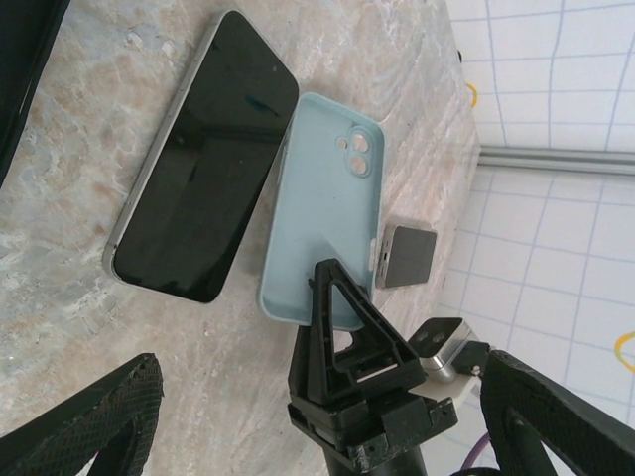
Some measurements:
i need the depth for the spot at pixel (146, 448)
A rough figure will do.
9 cm
the depth at the pale blue phone case? A rough figure will do.
26 cm
